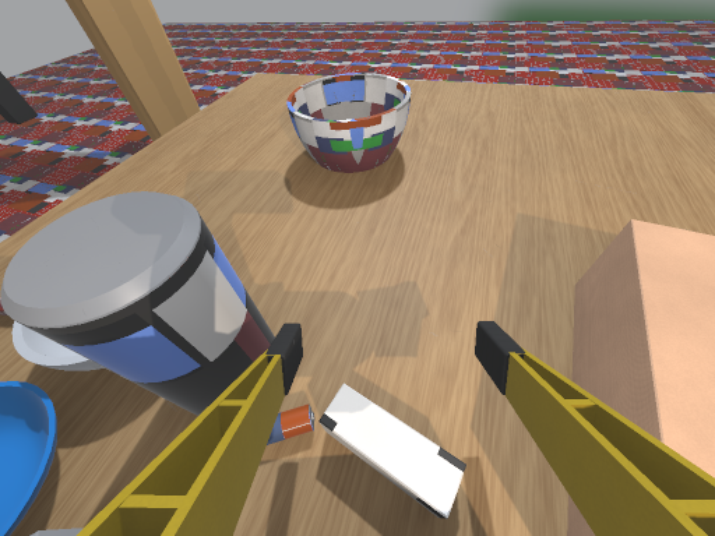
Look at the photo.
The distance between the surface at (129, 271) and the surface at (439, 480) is 149 mm.
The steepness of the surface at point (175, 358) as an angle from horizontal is 90°.
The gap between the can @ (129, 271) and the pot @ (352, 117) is 189 mm.
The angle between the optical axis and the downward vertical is 40°.
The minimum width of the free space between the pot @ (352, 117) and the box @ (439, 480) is 234 mm.
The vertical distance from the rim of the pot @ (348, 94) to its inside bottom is 60 mm.
